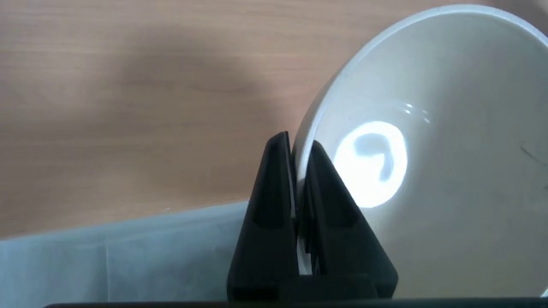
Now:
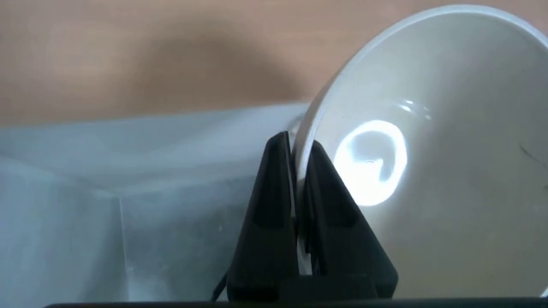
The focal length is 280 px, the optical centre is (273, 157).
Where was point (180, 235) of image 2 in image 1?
[167, 281]
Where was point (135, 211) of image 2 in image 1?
[122, 257]
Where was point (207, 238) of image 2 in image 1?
[196, 283]
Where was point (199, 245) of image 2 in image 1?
[187, 291]
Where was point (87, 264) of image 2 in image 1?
out of view
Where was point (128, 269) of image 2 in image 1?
out of view
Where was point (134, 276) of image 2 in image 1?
out of view
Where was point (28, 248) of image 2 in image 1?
out of view
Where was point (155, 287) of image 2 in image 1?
out of view
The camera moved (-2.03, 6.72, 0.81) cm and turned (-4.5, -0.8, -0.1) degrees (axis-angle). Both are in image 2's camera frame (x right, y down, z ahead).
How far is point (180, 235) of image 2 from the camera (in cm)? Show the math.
Same point in image 1: (167, 281)
Lens distortion: small
With the camera's turn undone = (167, 281) rotated by (4.5, 0.8, 0.1) degrees = (174, 255)
Parallax in y = 255 - 235 = 20 px
Pixels from centre = 255 - 157 = 98 px
Depth = (focal length * move down - pixels from centre * move ahead) / parallax = (280 * 6.72 - 98 * 0.81) / 20 = (1881.6 - 79.38) / 20 = 1802.22 / 20 = 90.1 cm
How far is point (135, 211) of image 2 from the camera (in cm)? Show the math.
Same point in image 1: (122, 257)
Lens distortion: small
With the camera's turn undone = (122, 257) rotated by (4.5, 0.8, 0.1) degrees = (130, 232)
Parallax in y = 232 - 211 = 21 px
Pixels from centre = 232 - 157 = 75 px
Depth = (focal length * move down - pixels from centre * move ahead) / parallax = (280 * 6.72 - 75 * 0.81) / 21 = (1881.6 - 60.75) / 21 = 1820.85 / 21 = 86.7 cm
